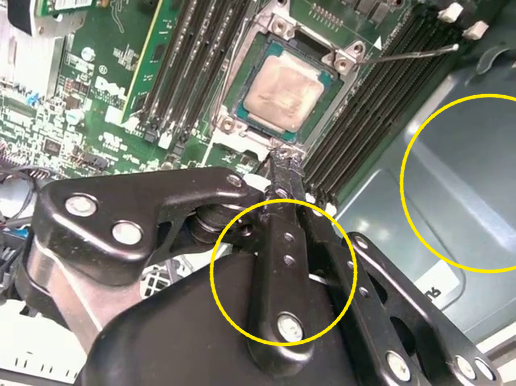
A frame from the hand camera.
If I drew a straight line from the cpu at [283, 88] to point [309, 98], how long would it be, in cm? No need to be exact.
2 cm
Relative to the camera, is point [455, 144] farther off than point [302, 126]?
No
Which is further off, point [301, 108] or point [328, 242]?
Point [301, 108]
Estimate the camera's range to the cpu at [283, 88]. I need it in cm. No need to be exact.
21 cm
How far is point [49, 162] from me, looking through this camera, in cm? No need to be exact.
24 cm
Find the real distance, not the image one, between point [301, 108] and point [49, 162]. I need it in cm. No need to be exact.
19 cm
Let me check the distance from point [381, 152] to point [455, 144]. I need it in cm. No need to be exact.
6 cm
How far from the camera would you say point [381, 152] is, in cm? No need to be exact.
24 cm
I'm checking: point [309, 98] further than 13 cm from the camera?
Yes
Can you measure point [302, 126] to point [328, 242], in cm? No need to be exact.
14 cm
